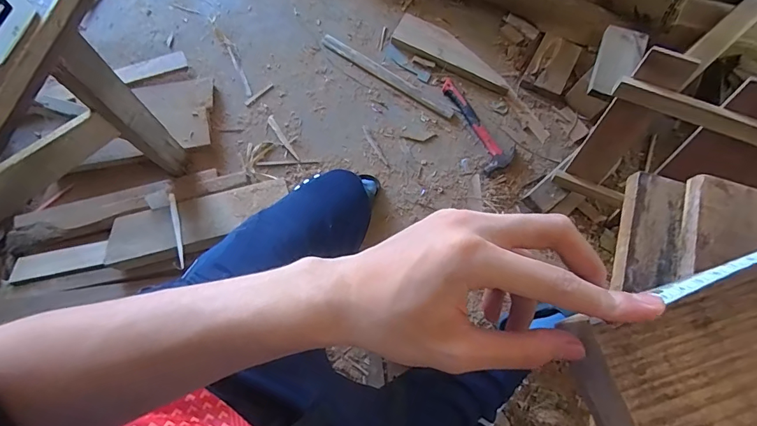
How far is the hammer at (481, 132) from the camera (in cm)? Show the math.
Edges: (448, 77), (495, 171)
Actual size parallel to the image plane ≈ 32.2 cm
Size in the image = √((495 - 448)² + (171 - 77)²) = 105 px
Focal length ≈ 420 px
Depth = focal length × actual size / size in the image = 420 × 32.2 / 105 = 128.8 cm
